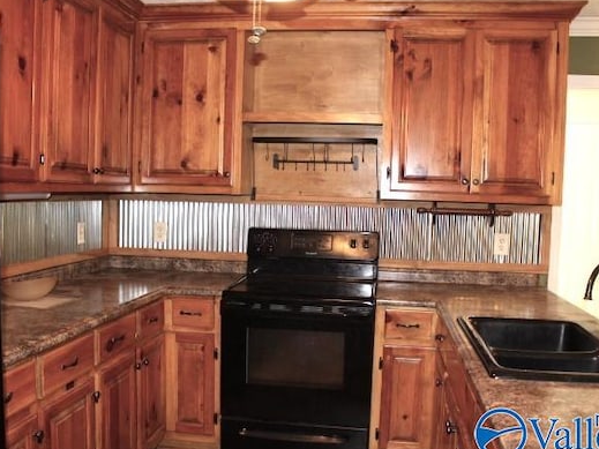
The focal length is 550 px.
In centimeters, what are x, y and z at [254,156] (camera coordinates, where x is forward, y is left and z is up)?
(321, 26, 40)

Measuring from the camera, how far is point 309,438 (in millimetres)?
2621

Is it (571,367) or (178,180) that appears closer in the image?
(571,367)

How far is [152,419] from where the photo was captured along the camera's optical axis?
2.66 m

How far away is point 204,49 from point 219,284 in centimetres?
124

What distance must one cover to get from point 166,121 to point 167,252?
0.80 m

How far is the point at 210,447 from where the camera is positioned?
282cm

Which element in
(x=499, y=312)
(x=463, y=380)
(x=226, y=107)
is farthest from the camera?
(x=226, y=107)

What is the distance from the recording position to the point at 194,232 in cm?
327

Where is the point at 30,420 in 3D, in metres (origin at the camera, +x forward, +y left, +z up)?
(1.72, 0.84, -0.61)

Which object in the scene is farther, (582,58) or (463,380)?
(582,58)

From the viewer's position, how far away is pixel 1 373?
129cm

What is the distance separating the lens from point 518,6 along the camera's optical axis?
2.66m

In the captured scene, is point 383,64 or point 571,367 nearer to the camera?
point 571,367

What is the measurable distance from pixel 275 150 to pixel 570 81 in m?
1.64

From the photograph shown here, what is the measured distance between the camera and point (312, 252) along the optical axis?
3.06m

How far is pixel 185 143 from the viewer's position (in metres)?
2.95

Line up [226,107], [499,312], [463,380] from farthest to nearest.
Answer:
[226,107] → [499,312] → [463,380]

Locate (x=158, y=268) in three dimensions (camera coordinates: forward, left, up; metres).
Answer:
(3.31, 0.85, -0.26)

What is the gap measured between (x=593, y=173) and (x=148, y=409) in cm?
362

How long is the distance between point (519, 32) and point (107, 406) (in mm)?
2557

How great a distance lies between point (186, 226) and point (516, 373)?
7.28 feet

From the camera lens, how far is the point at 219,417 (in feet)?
8.97
